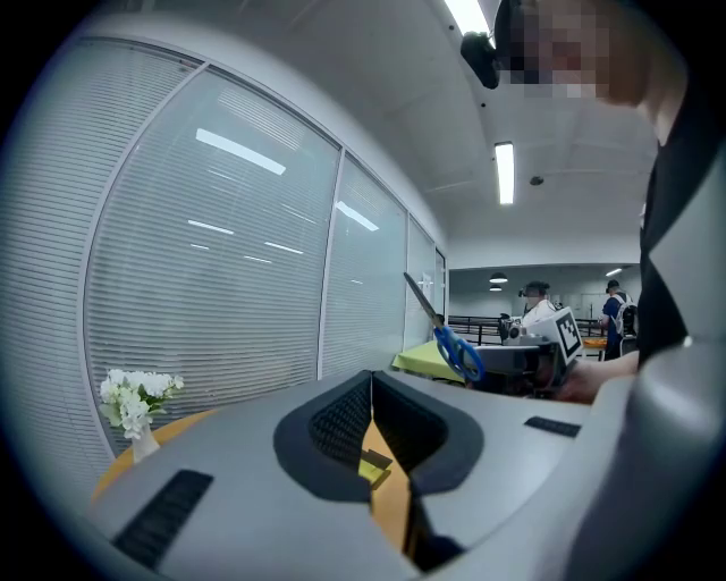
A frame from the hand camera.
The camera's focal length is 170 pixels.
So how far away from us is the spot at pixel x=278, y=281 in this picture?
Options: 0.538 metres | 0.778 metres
0.778 metres
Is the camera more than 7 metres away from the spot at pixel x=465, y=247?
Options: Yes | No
No
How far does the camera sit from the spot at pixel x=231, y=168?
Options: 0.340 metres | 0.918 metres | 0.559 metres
0.559 metres
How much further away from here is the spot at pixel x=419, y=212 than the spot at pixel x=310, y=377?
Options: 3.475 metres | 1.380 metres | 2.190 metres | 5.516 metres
1.380 metres
